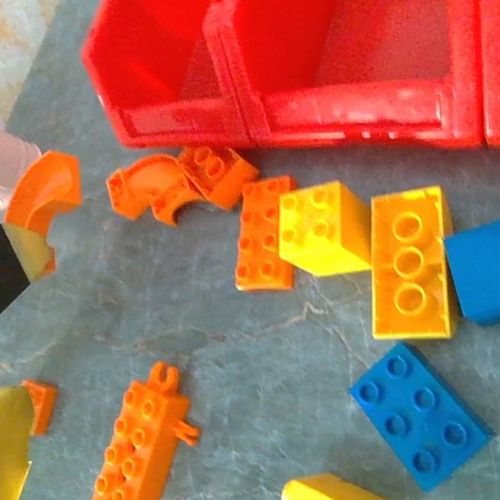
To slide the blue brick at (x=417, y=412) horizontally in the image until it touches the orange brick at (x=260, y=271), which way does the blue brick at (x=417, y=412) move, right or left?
left
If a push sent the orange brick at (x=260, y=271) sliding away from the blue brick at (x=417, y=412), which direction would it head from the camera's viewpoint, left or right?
left
